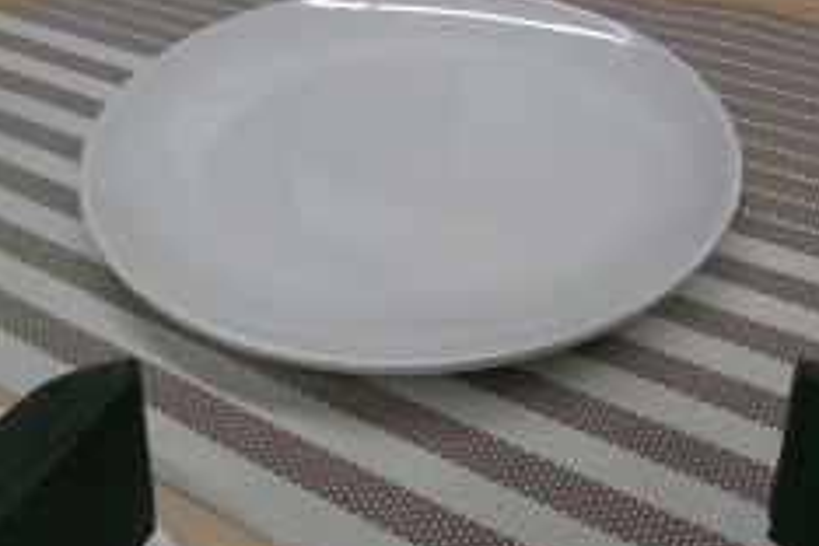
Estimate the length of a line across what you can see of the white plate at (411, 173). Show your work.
True size ≈ 19.2 cm
Edges: (82, 180), (740, 180)
Size in pixels = 740 - 82 = 658 px
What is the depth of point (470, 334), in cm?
19.1
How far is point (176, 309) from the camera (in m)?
0.189
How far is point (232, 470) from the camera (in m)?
0.179
